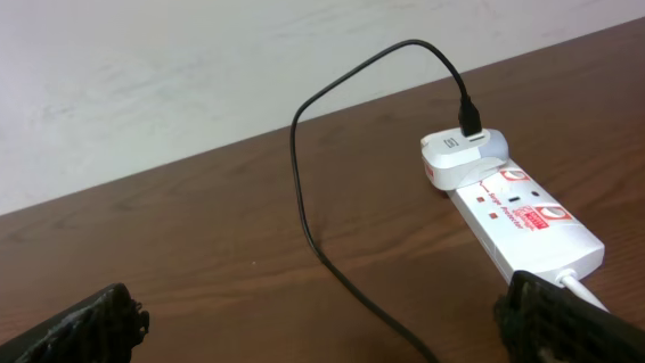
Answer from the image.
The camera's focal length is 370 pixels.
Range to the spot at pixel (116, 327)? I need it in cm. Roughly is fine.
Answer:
8 cm.
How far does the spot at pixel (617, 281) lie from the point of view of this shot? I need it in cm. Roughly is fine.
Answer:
25 cm.
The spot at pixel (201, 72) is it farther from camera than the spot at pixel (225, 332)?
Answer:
Yes.
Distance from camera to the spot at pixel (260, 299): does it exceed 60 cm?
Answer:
No.
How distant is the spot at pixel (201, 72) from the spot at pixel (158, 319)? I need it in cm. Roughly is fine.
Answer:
37 cm.
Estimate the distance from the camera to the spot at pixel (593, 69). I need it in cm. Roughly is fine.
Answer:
48 cm.
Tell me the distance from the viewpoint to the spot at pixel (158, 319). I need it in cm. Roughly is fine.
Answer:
33 cm.
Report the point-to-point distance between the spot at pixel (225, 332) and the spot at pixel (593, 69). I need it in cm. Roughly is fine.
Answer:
53 cm.
